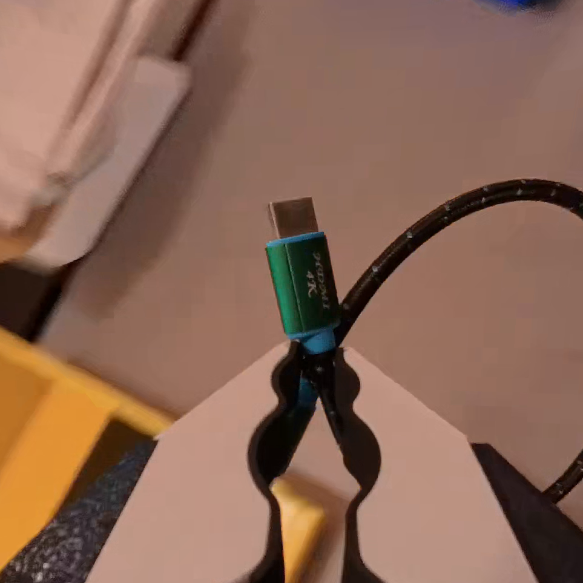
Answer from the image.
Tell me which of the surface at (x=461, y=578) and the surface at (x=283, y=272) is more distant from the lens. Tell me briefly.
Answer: Farther: the surface at (x=283, y=272)
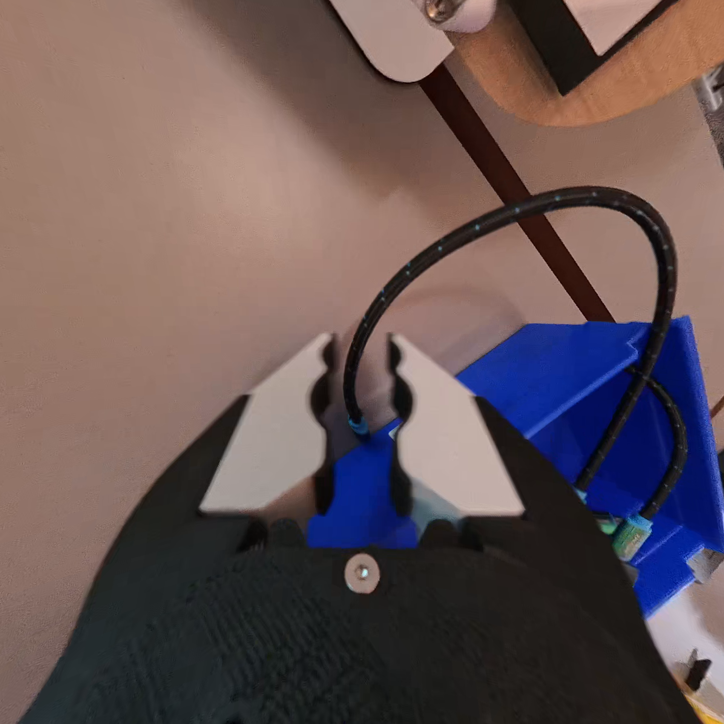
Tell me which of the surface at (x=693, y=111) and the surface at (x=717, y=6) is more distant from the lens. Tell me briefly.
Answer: Farther: the surface at (x=693, y=111)
